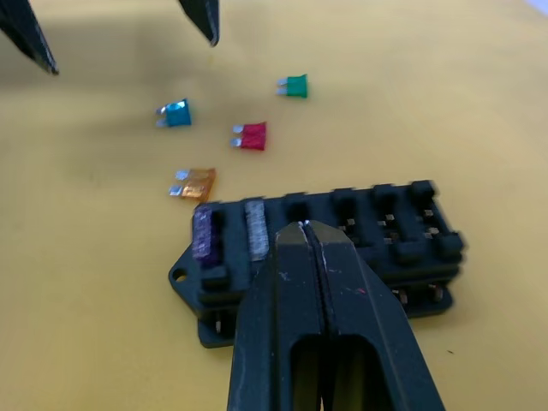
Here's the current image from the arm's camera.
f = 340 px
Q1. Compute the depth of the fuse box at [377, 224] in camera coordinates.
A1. 131 mm

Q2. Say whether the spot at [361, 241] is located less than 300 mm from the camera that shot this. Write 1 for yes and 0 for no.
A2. 1

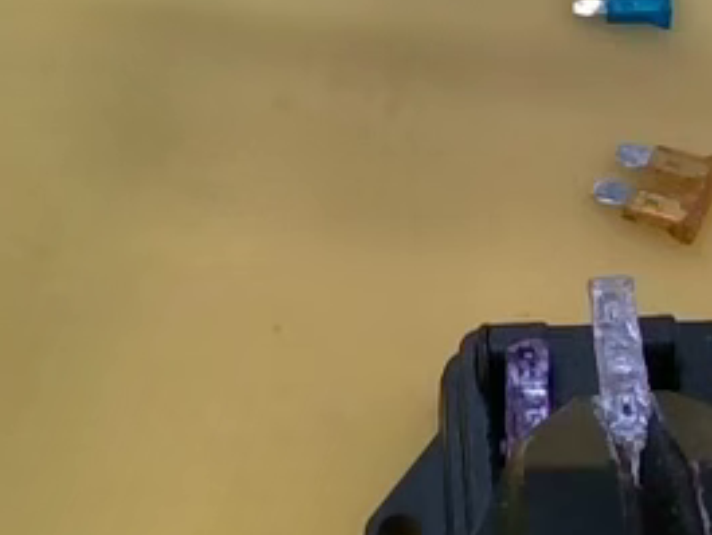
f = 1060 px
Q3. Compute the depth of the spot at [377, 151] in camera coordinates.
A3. 171 mm

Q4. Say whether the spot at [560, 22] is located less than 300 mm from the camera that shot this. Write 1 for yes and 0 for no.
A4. 1

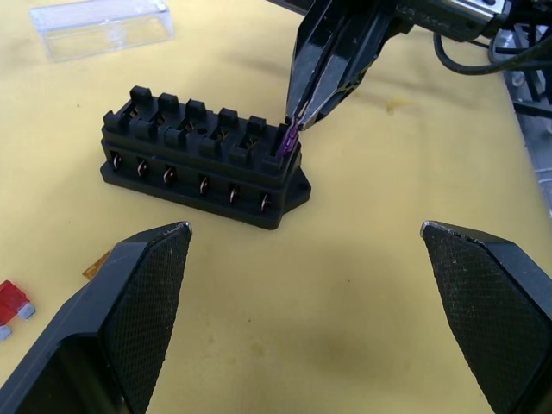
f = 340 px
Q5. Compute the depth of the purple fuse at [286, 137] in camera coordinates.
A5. 156 mm

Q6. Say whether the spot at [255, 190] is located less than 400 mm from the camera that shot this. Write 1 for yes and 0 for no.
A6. 1

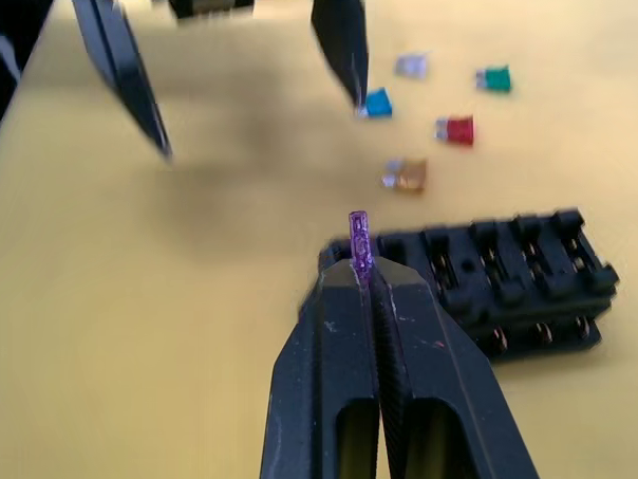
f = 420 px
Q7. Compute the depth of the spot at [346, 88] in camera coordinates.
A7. 163 mm

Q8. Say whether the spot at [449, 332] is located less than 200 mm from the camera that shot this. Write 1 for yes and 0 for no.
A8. 1

